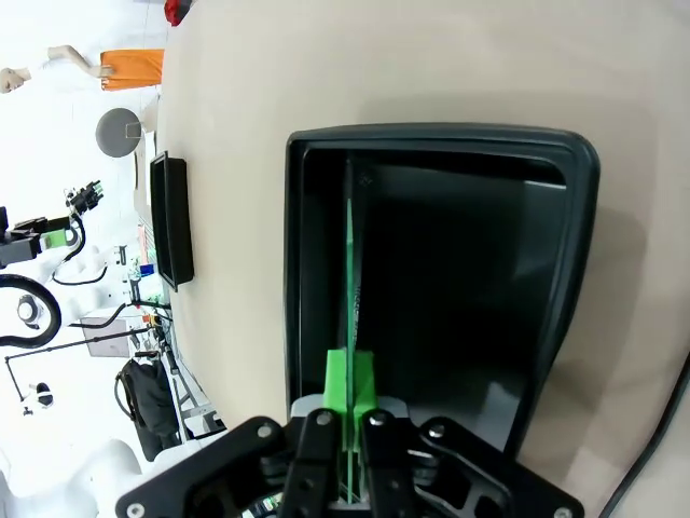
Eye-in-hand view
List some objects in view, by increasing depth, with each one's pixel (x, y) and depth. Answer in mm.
1. black plastic bin: [472, 241], 138 mm
2. black plastic bin: [168, 179], 449 mm
3. round gray stool: [119, 132], 1581 mm
4. black backpack: [151, 409], 1645 mm

